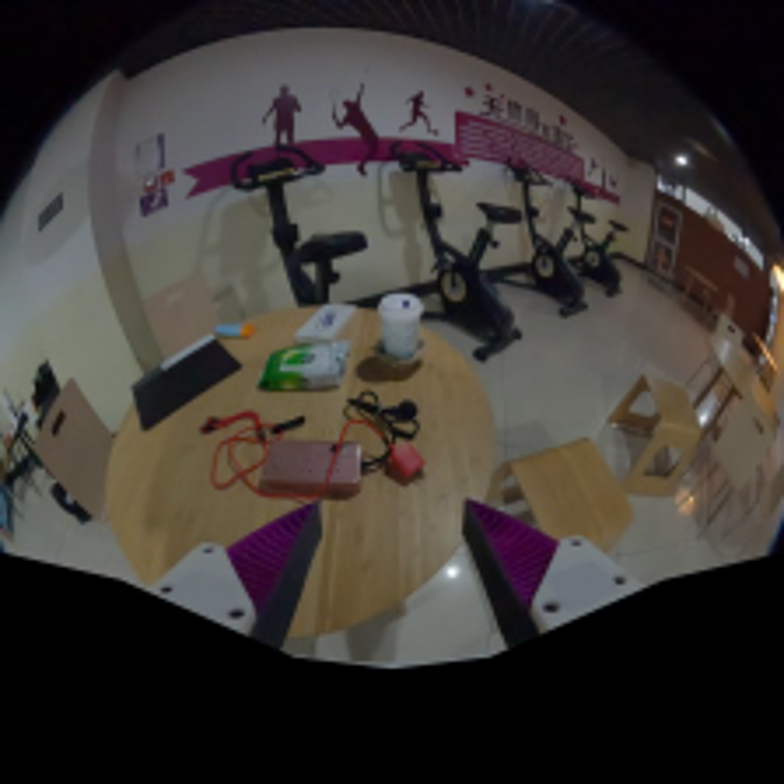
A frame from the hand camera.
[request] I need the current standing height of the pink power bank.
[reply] 3.2cm
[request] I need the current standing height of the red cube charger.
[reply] 4.9cm
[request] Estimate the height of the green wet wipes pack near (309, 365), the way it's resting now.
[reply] 4.3cm
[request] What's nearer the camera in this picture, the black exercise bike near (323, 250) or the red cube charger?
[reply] The red cube charger
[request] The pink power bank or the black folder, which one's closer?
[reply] The pink power bank
